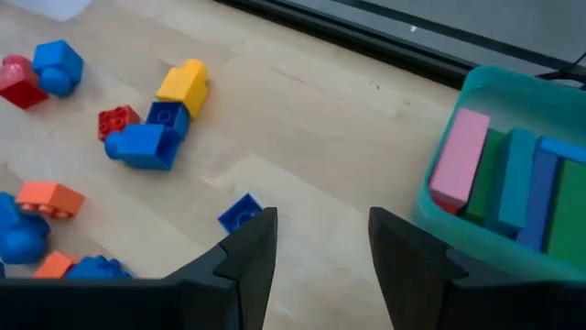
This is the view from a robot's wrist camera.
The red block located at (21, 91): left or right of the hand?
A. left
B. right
A

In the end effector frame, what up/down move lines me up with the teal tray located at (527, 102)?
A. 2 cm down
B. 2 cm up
B

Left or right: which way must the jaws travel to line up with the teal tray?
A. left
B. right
B

